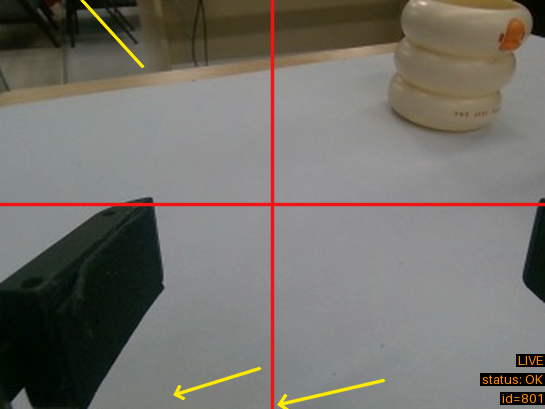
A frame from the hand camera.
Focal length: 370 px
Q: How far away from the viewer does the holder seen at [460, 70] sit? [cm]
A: 28 cm
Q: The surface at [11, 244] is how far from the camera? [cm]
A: 22 cm
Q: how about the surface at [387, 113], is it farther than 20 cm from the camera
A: yes
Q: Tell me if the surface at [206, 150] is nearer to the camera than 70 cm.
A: yes
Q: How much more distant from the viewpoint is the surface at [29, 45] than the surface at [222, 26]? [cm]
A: 138 cm
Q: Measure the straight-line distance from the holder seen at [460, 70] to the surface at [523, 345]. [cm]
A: 21 cm
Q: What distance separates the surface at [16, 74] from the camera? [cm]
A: 238 cm
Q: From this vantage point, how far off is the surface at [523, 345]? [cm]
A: 16 cm
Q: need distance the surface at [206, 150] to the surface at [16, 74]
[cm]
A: 267 cm
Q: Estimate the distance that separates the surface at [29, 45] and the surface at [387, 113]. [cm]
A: 331 cm
